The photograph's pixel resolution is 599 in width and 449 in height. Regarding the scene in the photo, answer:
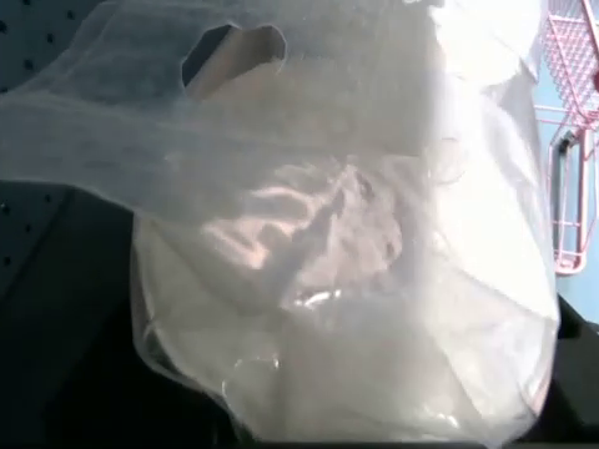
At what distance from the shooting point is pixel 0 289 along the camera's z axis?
0.861 feet

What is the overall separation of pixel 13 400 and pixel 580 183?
1.470 m

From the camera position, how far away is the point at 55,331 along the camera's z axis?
26.4 cm

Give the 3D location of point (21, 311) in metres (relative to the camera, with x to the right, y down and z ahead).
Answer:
(-0.182, 0.057, 0.267)

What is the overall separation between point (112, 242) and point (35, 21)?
0.148m

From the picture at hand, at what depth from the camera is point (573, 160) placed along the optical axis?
51.94 inches

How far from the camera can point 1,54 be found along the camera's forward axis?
241 millimetres

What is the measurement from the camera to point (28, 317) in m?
0.265

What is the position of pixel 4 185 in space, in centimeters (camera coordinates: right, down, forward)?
(-18.4, -2.4, 25.6)

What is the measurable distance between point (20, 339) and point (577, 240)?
1.322m

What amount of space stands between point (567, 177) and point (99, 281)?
141.2cm

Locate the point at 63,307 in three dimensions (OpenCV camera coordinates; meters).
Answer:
(-0.157, 0.055, 0.271)

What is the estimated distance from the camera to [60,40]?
0.902 feet

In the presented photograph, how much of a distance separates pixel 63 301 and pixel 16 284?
3.2 centimetres

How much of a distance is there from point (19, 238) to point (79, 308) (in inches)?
2.40

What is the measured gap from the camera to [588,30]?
0.722m

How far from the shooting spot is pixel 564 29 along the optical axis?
2.699 feet

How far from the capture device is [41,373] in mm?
250
